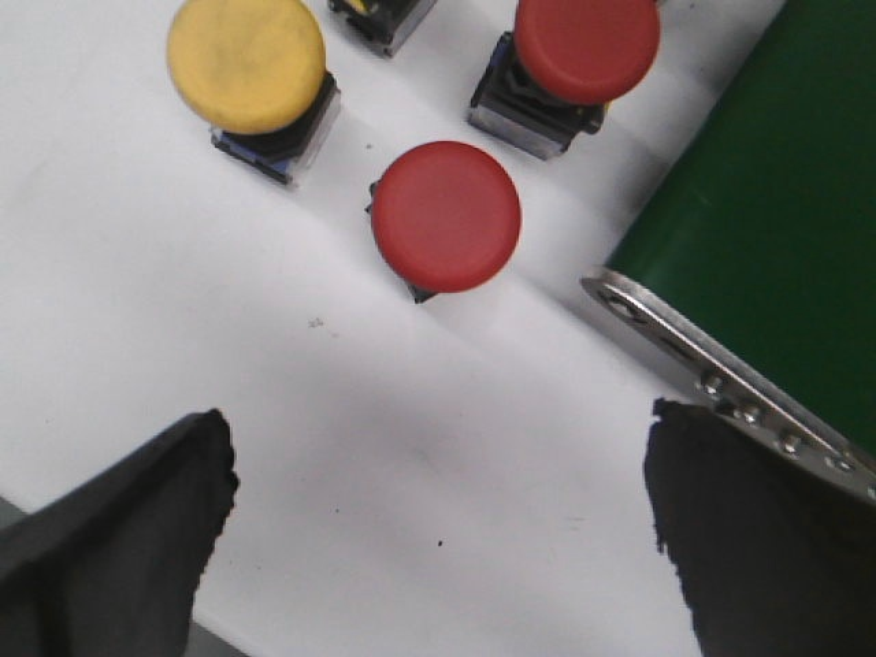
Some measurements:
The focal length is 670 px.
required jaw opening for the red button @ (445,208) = 4cm
